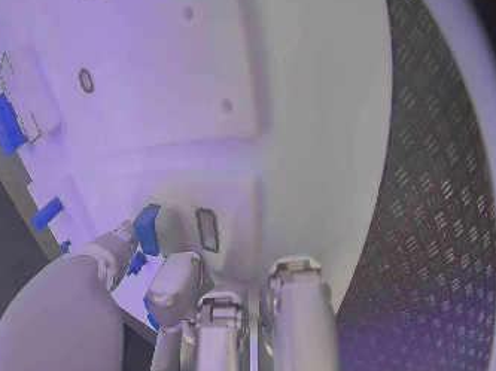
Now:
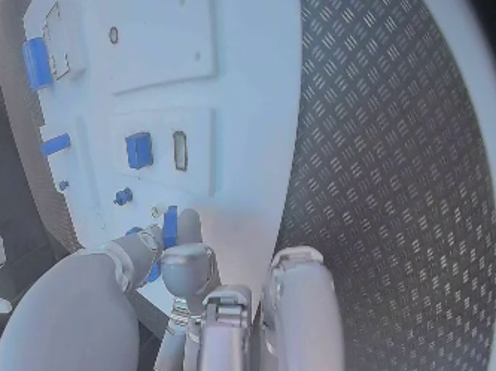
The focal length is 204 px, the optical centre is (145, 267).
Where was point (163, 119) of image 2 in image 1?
[182, 191]
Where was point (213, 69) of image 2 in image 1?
[257, 125]
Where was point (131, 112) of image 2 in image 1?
[133, 178]
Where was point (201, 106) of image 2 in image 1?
[237, 174]
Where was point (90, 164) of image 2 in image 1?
[92, 228]
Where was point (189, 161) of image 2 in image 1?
[222, 243]
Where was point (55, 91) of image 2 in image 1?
[34, 150]
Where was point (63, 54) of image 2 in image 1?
[28, 112]
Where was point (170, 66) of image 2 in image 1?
[183, 120]
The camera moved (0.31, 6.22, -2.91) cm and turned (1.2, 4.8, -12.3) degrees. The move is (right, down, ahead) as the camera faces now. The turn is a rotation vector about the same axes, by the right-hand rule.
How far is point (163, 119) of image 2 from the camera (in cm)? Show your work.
Match in image 1: (182, 191)
Lens distortion: too large to triangulate
Depth by eye ≈ 13.6 cm
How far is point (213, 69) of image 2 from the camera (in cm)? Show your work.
Match in image 1: (257, 125)
Lens distortion: too large to triangulate
Depth by eye ≈ 9.3 cm
